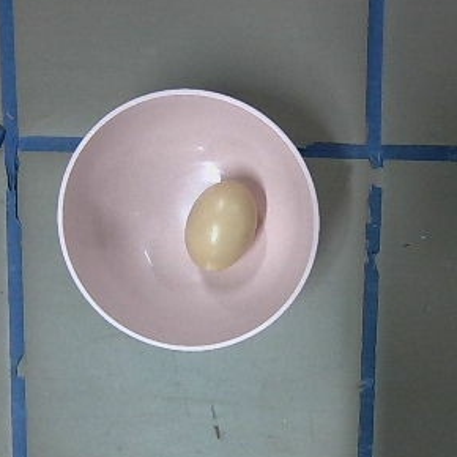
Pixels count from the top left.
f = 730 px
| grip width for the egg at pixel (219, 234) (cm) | 4.2 |
